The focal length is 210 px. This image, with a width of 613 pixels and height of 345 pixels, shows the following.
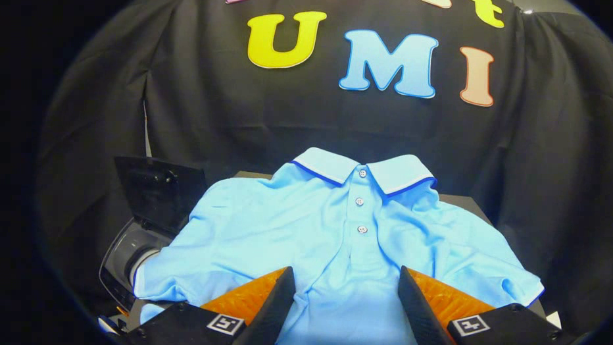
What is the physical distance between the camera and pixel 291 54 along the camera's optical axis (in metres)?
0.701

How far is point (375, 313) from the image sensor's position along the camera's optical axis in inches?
3.86

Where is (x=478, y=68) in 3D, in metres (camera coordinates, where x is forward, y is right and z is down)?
(0.502, 0.611, -0.482)

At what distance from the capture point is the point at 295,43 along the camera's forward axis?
0.674 m

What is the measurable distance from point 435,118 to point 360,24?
1.652ft

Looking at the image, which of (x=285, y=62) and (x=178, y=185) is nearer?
(x=178, y=185)

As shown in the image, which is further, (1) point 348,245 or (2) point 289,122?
(2) point 289,122

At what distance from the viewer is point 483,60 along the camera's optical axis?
1.569ft

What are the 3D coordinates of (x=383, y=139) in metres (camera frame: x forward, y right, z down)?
(0.740, 0.281, -0.142)

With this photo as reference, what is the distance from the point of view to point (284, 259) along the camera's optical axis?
0.148m

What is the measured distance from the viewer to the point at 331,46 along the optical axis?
646mm

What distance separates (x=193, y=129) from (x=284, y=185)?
791mm

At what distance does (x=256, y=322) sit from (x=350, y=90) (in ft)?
2.539

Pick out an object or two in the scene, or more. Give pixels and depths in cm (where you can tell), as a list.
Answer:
- black cloth wall [551, 159]
- washing machine [127, 258]
- light blue polo shirt [341, 238]: 16.0 cm
- dark table [459, 202]

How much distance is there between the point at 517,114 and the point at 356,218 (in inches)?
36.50

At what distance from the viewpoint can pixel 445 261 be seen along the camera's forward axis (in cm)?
11.7

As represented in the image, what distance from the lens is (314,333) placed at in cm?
8.9

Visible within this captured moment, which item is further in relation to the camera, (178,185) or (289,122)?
(289,122)
